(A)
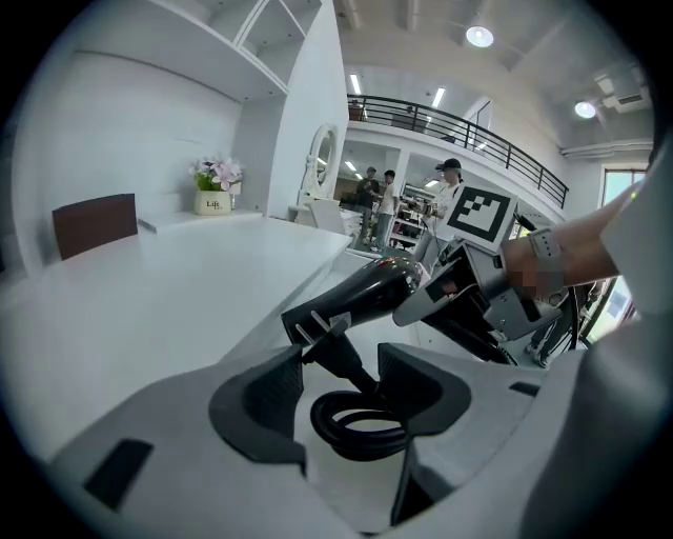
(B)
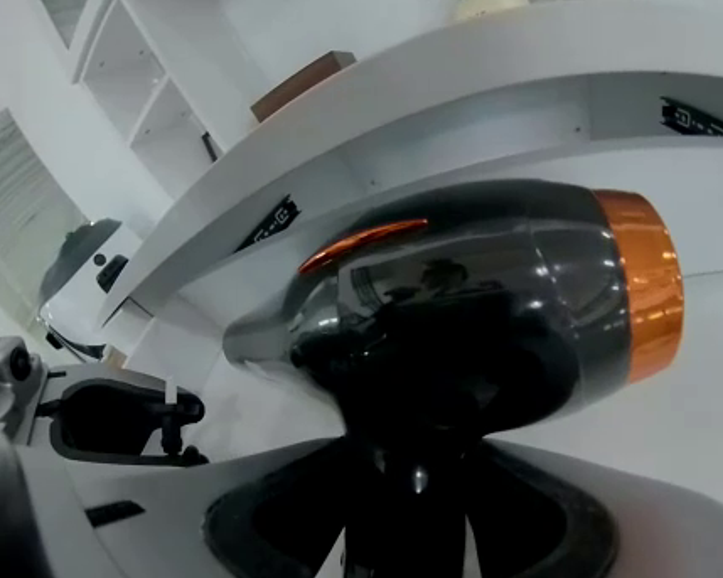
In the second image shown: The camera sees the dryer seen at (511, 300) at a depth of 5 cm.
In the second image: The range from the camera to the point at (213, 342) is 27 cm.
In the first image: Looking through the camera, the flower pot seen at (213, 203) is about 41 cm away.
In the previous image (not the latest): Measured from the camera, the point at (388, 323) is 37 cm away.
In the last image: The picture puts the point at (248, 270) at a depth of 19 cm.
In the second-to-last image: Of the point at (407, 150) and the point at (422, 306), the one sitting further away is the point at (407, 150).
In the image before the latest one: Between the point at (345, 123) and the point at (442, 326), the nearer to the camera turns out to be the point at (442, 326).
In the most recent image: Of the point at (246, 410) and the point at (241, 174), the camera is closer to the point at (241, 174).
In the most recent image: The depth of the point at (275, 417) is 17 cm.
